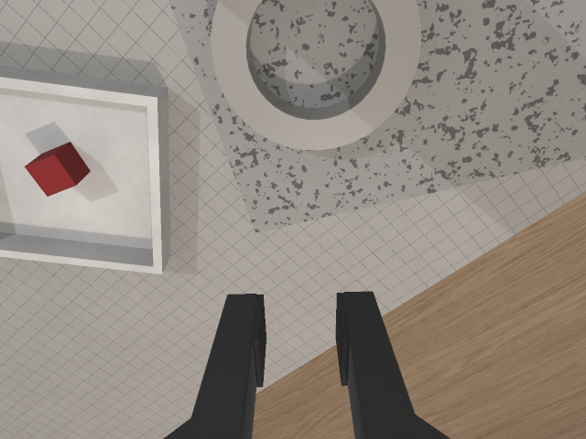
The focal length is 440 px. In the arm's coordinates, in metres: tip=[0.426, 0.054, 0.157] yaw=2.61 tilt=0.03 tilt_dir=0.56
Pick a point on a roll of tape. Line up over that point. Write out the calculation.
Roll of tape: at (322, 120)
Going straight down, the gripper lands at: (300, 119)
Gap right in the picture ~ 0.013 m
Gap up in the picture ~ 0.000 m
Picture right, in the arm's axes = (cos(yaw), sin(yaw)) = (cos(2.61), sin(2.61)) = (-0.862, 0.507)
Picture up, in the arm's axes = (-sin(yaw), cos(yaw)) = (-0.507, -0.862)
Move = gap right * picture right + gap up * picture up = 0.013 * (-0.862, 0.507) + 0.000 * (-0.507, -0.862) = (-0.011, 0.007) m
Goal = tip + move = (0.426, 0.054) + (-0.011, 0.007) = (0.415, 0.061) m
Distance to move = sqrt((-0.011)**2 + 0.007**2) = 0.013 m
Lined up to begin with (within 0.02 m)? 0.013 < 0.02, so yes
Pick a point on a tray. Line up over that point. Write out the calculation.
Tray: at (113, 162)
Going straight down, the gripper lands at: (300, 119)
Gap right in the picture ~ -0.128 m
Gap up in the picture ~ -0.033 m
Picture right, in the arm's axes = (cos(yaw), sin(yaw)) = (cos(2.61), sin(2.61)) = (-0.862, 0.507)
Picture up, in the arm's axes = (-sin(yaw), cos(yaw)) = (-0.507, -0.862)
Move = gap right * picture right + gap up * picture up = -0.128 * (-0.862, 0.507) + (-0.033) * (-0.507, -0.862) = (0.127, -0.036) m
Goal = tip + move = (0.426, 0.054) + (0.127, -0.036) = (0.553, 0.018) m
Distance to move = sqrt(0.127**2 + (-0.036)**2) = 0.132 m
Lined up to begin with (within 0.02 m)? 0.132 >= 0.02, so no
